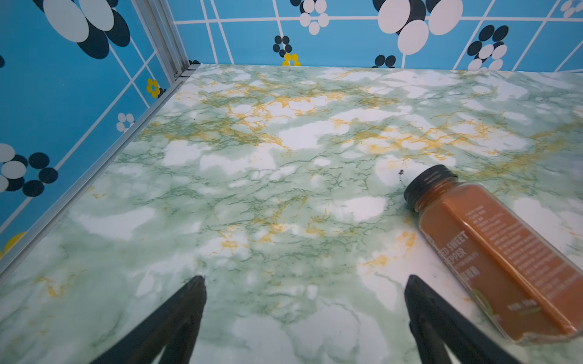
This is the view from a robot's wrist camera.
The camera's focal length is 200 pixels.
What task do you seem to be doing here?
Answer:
I seem to be reaching toward a bottle lying on its side, perhaps to pick it up.
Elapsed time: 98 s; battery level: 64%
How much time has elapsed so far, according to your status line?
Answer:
98 seconds
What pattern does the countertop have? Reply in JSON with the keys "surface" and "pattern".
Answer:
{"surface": "countertop", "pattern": "marbled"}
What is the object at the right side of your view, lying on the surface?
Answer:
It is a clear bottle with a black cap and reddish-brown contents.
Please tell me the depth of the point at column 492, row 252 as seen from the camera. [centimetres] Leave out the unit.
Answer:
12.4
